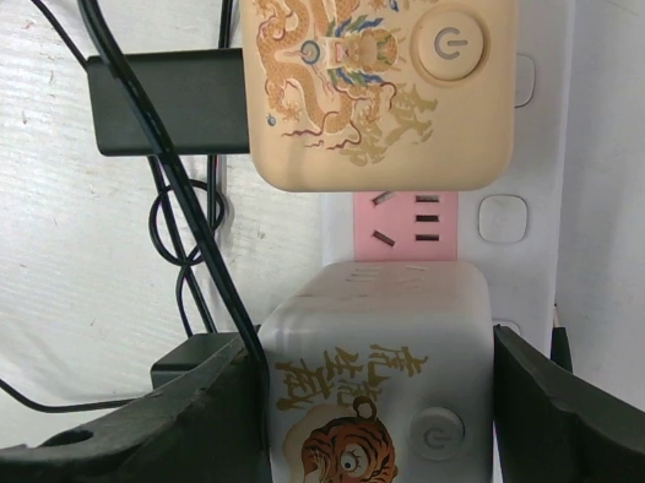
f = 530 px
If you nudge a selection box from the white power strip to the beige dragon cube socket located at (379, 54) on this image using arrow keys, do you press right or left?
left
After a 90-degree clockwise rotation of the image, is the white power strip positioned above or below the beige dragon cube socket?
below
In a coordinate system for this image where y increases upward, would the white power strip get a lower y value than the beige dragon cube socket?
yes
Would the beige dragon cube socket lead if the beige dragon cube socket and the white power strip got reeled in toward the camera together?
yes
